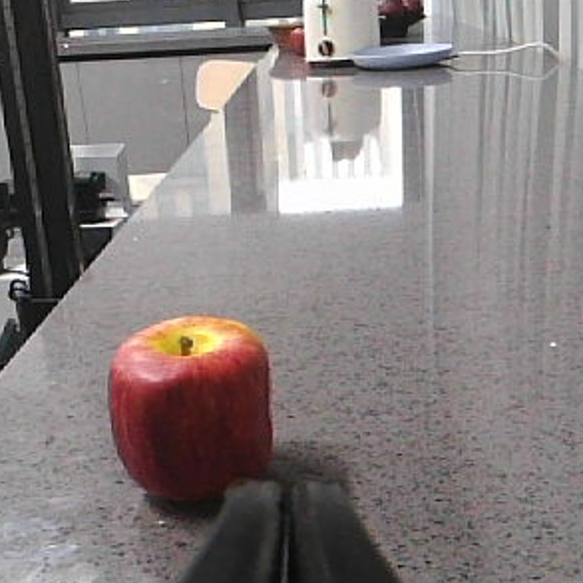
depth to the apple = 0.37 m
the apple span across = 0.06 m
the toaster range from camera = 2.24 m
